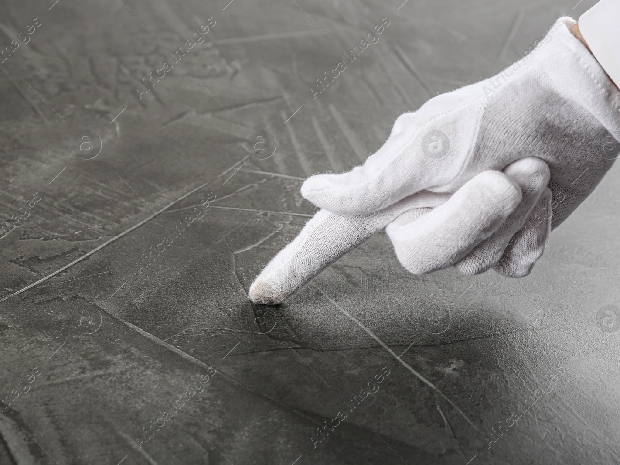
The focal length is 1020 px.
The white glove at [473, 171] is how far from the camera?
The depth is 46.9 cm.
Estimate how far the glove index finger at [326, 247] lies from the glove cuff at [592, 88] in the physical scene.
About 15.0 cm apart.
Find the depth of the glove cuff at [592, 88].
44.7 cm or so.
